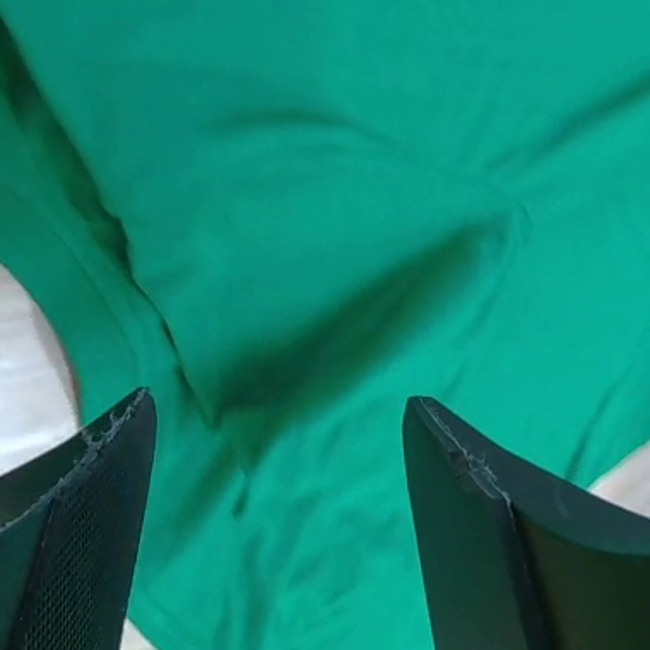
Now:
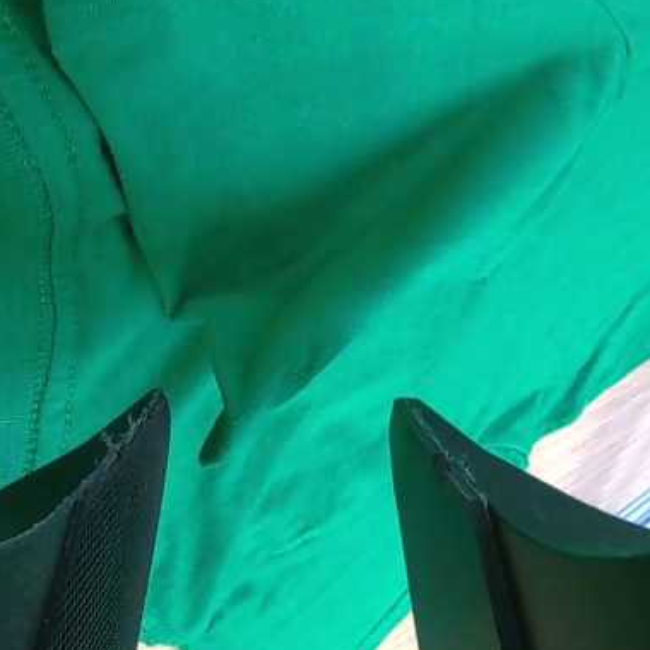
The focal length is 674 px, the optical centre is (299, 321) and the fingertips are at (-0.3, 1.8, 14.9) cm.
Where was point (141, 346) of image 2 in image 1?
[193, 453]
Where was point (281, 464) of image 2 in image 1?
[305, 540]
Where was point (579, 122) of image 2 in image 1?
[488, 268]
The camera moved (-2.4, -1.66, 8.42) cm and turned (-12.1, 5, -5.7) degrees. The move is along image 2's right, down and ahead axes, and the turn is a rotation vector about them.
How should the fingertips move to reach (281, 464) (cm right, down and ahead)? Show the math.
Same point in image 1: (305, 540)
Lens distortion: small
Without the rotation = (305, 540) rotated by (12.1, -5, 5.7) degrees = (233, 388)
Disparity in y = 388 - 464 = -76 px
Pixels from centre = 388 - 321 = 67 px
Depth = (focal length × move down - pixels from centre × move ahead) / disparity = (674 × (-1.66) - 67 × 8.42) / (-76) = (-1118.84 - 564.14) / (-76) = -1682.98 / (-76) = 22.1 cm
Right of the camera = (x - centre x) × depth / focal length = (281 - 299) × 22.1 / 674 = -0.6 cm
Down from the camera = (y - centre y) × depth / focal length = (464 - 321) × 22.1 / 674 = 4.7 cm
Offset = (right, down, depth) - fingertips = (-0.6, 4.7, 22.1) - (-0.3, 1.8, 14.9) = (-0.3, 2.9, 7.2) cm
Between the fingers? no
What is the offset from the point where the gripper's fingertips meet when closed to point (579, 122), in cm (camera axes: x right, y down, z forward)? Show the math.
Same point in image 1: (488, 268)
Lens distortion: small
Without the rotation = (488, 268) rotated by (12.1, -5, 5.7) degrees = (443, 140)
Disparity in x = 443 - 579 = -136 px
Pixels from centre = 443 - 299 = 144 px
Depth = (focal length × move right - pixels from centre × move ahead) / disparity = (674 × (-2.4) - 144 × 8.42) / (-136) = (-1617.6 - 1212.48) / (-136) = -2830.08 / (-136) = 20.8 cm
Right of the camera = (x - centre x) × depth / focal length = (579 - 299) × 20.8 / 674 = 8.6 cm
Down from the camera = (y - centre y) × depth / focal length = (122 - 321) × 20.8 / 674 = -6.1 cm
Offset = (right, down, depth) - fingertips = (8.6, -6.1, 20.8) - (-0.3, 1.8, 14.9) = (8.9, -7.9, 5.9) cm
Between the fingers? no
